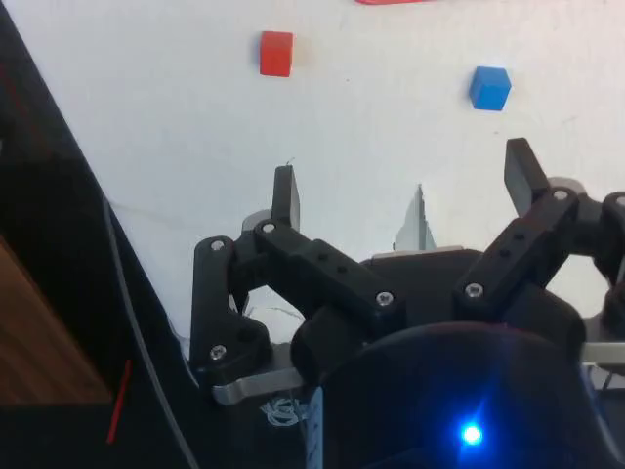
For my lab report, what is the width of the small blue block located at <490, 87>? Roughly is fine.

4 cm.

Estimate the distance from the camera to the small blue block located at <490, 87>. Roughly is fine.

57 cm.

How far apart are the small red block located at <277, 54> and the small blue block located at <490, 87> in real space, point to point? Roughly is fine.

20 cm.

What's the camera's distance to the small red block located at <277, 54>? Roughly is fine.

55 cm.

